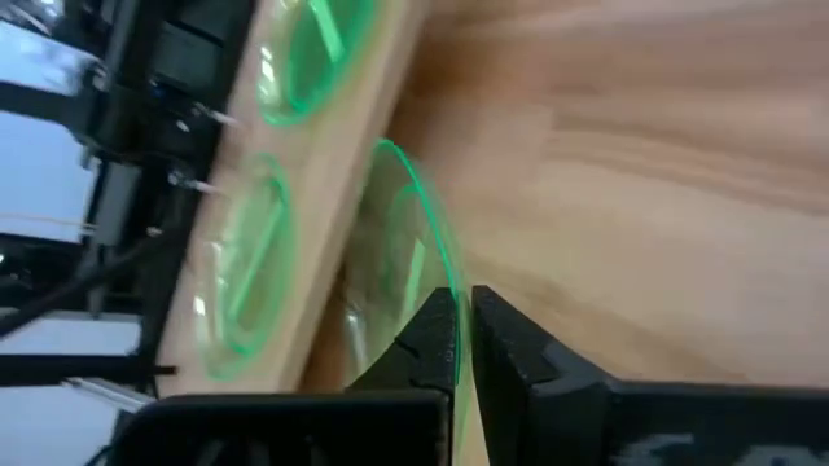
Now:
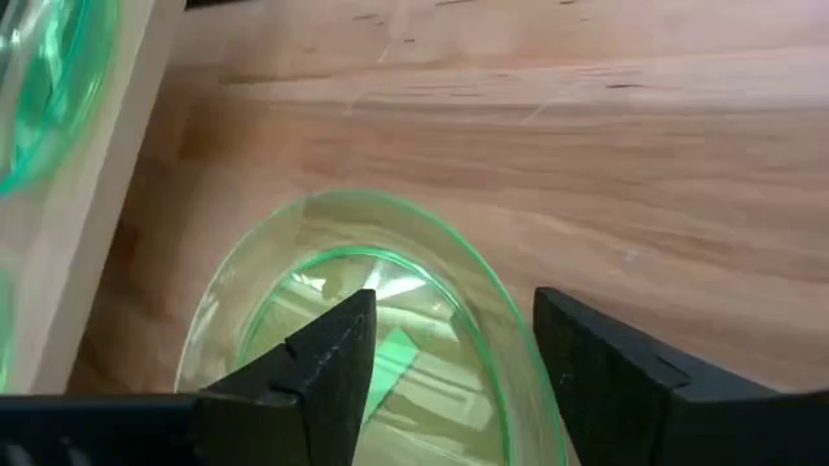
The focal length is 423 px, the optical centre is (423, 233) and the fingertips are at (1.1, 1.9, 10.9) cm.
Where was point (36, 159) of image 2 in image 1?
[315, 95]
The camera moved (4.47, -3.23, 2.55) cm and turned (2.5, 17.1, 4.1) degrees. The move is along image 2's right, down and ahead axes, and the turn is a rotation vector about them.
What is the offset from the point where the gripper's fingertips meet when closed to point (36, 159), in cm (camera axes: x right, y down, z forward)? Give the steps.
Match in image 1: (315, 95)
Lens distortion: small
Without the rotation = (315, 95) rotated by (-2.5, -17.1, -4.1) degrees = (157, 112)
Parallax in x = 157 - 36 = 121 px
Pixels from centre = 157 - 423 = -266 px
Depth = (focal length · move right - pixels from centre · move ahead) / parallax = (423 · 4.47 - (-266) · 2.55) / 121 = (1890.81 - (-678.3)) / 121 = 2569.11 / 121 = 21.2 cm
Right of the camera ≈ -19.7 cm
Down from the camera ≈ -3.8 cm
From the fingertips = (right, down, depth) - fingertips = (-19.7, -3.8, 21.2) - (1.1, 1.9, 10.9) = (-20.8, -5.7, 10.3) cm
Would closing now pinch that exact spot? no
